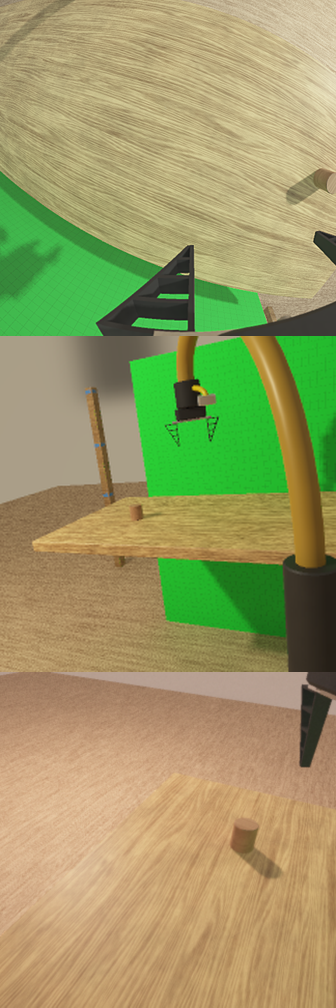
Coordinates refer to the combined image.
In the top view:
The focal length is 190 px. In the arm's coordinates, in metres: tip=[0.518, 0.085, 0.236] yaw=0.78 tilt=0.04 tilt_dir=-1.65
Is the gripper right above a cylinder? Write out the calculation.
Cylinder: pixel (327, 181)
Spot straight below the gripper: (223, 176)
Offset right in the image ≈ 0.180 m
Offset up in the image ≈ -0.003 m
Image right, in the arm's axes = (cos(yaw), sin(yaw)) = (cos(0.78), sin(0.78)) = (0.711, 0.703)
Image up, in the arm's axes = (-sin(yaw), cos(yaw)) = (-0.703, 0.711)
Move = offset right * image right + offset up * image up = 0.180 * (0.711, 0.703) + (-0.003) * (-0.703, 0.711) = (0.130, 0.124) m
New position = tip + move = (0.518, 0.085) + (0.130, 0.124) = (0.648, 0.209) m
Distance to move = sqrt(0.130^2 + 0.124^2) = 0.180 m
Lined up (within 0.02 m)? 0.180 >= 0.02, so no
